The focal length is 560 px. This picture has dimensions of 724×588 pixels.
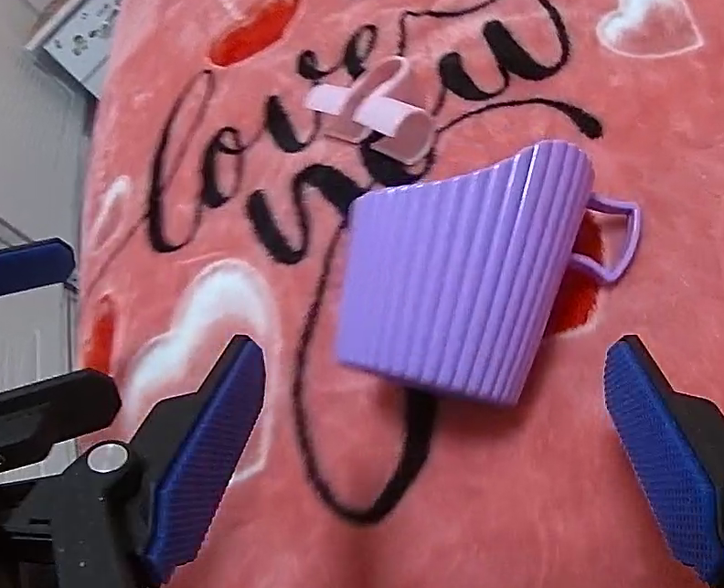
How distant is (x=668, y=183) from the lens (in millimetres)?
166

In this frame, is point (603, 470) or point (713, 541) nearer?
point (713, 541)

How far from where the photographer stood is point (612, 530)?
133mm

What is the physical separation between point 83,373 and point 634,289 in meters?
0.159

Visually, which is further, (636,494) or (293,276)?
(293,276)

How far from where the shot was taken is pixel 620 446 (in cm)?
14.2

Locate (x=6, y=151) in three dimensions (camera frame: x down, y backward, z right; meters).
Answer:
(-0.306, -1.165, -0.890)

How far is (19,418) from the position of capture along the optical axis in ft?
0.401

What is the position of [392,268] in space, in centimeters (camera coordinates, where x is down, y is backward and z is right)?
(-0.7, -14.8, 0.8)

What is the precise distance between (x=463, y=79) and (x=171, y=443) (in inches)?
8.42

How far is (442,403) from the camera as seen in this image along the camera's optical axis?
17.8 centimetres

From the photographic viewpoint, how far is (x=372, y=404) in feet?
0.628

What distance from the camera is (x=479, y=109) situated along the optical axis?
231mm

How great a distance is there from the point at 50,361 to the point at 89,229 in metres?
0.760

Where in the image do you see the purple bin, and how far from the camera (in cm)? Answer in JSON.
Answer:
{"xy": [463, 276], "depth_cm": 13.9}

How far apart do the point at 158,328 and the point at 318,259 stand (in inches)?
3.74

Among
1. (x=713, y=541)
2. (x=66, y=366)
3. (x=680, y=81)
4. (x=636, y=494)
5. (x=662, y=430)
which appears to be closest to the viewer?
(x=713, y=541)

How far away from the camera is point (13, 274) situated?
0.647 feet
